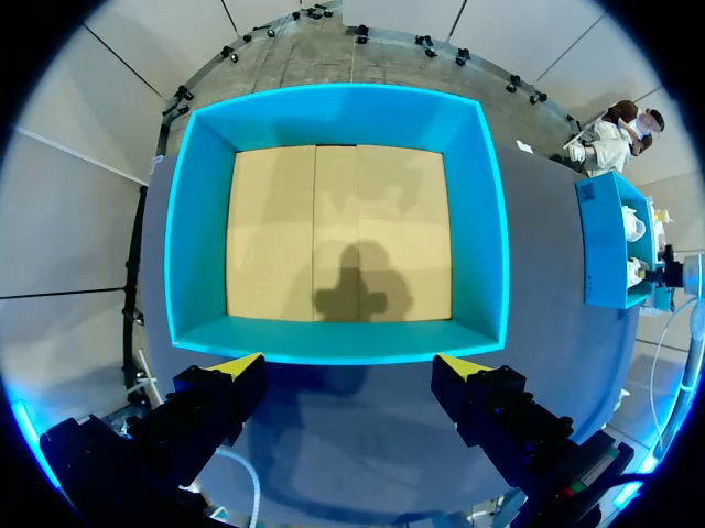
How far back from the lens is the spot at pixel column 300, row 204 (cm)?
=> Roughly 34 centimetres.
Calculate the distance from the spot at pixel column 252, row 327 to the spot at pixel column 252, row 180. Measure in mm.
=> Around 230 millimetres, point to point.
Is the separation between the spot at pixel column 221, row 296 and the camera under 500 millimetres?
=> Yes
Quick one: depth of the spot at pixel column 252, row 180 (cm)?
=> The camera is 34 centimetres from the spot at pixel column 252, row 180.
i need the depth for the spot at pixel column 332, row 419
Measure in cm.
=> Roughly 34 centimetres.
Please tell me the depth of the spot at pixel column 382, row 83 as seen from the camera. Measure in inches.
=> Looks like 44 inches.
